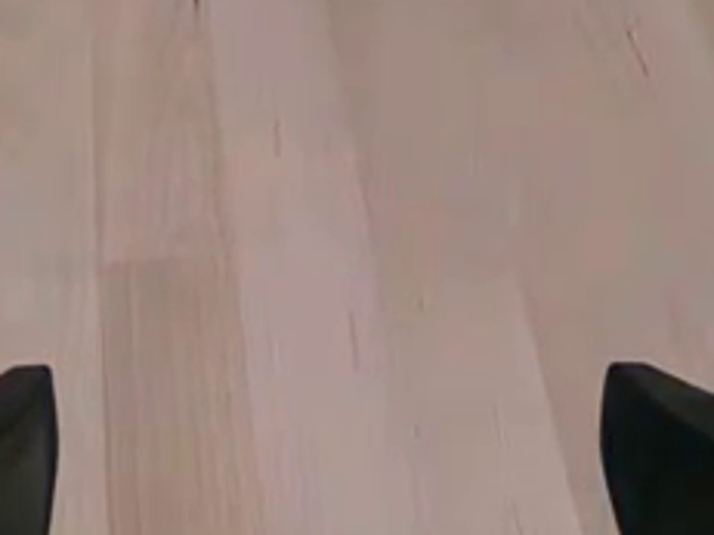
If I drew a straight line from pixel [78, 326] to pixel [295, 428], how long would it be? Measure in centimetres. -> 8.0
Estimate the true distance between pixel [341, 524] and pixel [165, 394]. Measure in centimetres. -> 6.9
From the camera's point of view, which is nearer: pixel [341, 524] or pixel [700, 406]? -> pixel [700, 406]
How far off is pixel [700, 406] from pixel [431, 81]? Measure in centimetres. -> 29.8
